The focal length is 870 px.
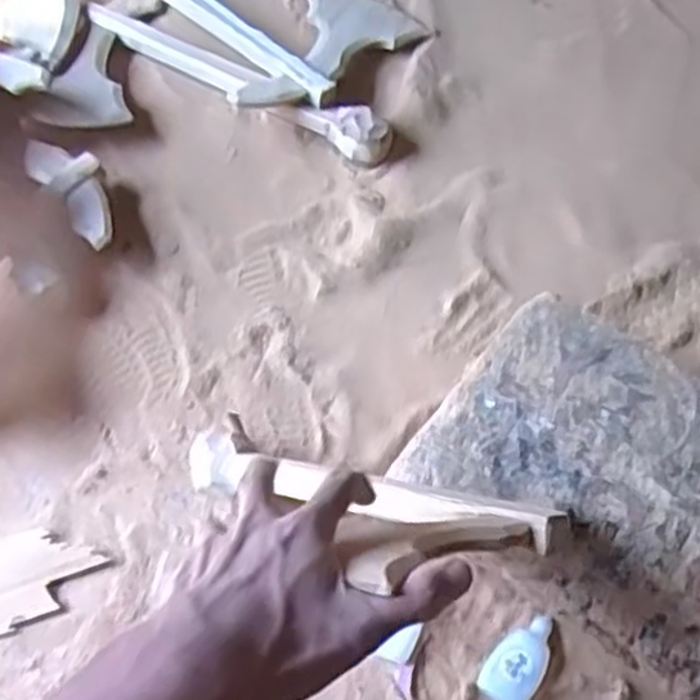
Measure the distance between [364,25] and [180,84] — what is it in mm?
211

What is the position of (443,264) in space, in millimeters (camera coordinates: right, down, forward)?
(94, -86, 873)

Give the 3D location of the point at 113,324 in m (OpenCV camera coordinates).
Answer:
(-0.227, -0.024, 0.862)

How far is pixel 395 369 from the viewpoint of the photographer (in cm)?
83.8

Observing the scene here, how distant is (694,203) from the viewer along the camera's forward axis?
0.875 meters

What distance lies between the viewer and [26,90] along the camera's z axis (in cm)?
88.9

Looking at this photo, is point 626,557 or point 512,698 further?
point 512,698

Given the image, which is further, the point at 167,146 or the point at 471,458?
the point at 167,146

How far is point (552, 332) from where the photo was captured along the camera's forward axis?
0.667 meters

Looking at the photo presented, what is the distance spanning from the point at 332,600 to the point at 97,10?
0.810m

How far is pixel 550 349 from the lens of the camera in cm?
66.1

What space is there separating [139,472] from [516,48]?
0.609 metres

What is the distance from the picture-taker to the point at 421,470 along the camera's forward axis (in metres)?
0.634

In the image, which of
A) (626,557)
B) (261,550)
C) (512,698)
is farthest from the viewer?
(512,698)

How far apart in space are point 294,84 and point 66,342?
346mm

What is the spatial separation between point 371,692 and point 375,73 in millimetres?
633

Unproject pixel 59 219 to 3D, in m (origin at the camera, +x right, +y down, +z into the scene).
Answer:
(-0.277, -0.125, 0.860)

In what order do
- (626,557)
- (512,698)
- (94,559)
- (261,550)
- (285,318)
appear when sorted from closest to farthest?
1. (261,550)
2. (626,557)
3. (512,698)
4. (94,559)
5. (285,318)

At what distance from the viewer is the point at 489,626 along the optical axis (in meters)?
0.725

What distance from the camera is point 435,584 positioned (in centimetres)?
39.6

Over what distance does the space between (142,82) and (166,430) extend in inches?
15.36

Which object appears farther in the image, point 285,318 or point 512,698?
point 285,318

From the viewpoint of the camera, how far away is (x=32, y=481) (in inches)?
32.26
